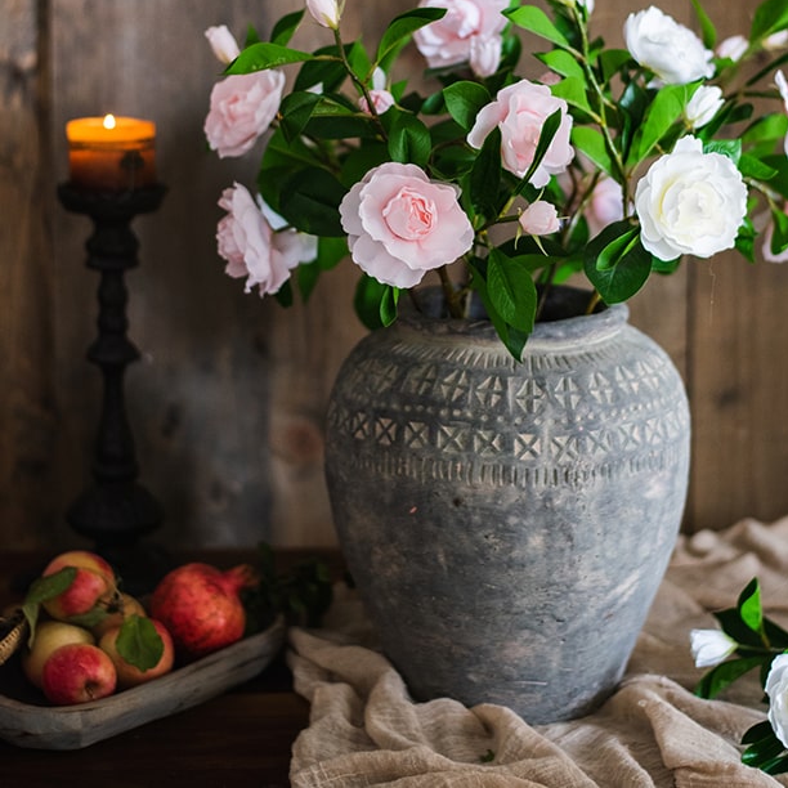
open gripper how much for the lit candle located at x=111, y=152 (m)? Tell me briefly. Answer: Somewhere near 0.07 metres.
To pick up the gray ceramic vase located at x=507, y=502, how wide is it across (m)? Tell me briefly. Answer: Roughly 0.26 metres.
Work out how far the lit candle located at x=111, y=152 is from the camera's viewpoint. (in m) Tell me briefly. Answer: Maybe 1.75 metres.
What's the physical length of the black wooden candlestick located at x=111, y=349 (m)? Answer in a sentence. Answer: My estimate is 0.32 metres.
Pick the farther one: the black wooden candlestick located at x=111, y=349 or the bouquet of flowers located at x=519, y=148. Answer in a sentence. Answer: That's the black wooden candlestick.
